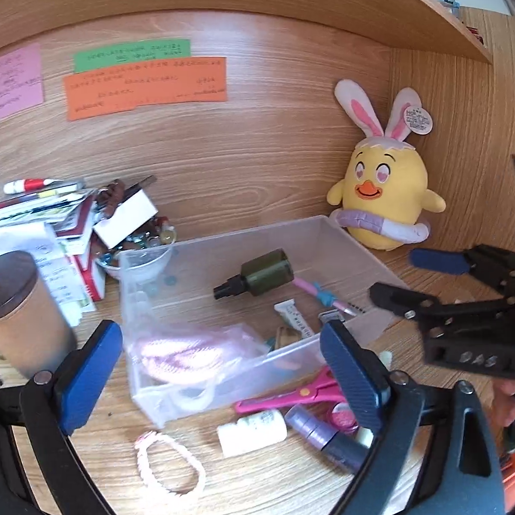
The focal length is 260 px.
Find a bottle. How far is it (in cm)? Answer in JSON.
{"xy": [268, 272], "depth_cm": 29.5}
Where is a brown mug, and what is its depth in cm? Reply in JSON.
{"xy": [6, 297], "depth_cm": 15.6}
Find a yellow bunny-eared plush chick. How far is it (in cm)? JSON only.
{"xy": [384, 181], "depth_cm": 31.7}
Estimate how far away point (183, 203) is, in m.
0.38
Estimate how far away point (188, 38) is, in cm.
24.9
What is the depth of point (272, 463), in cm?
15.9
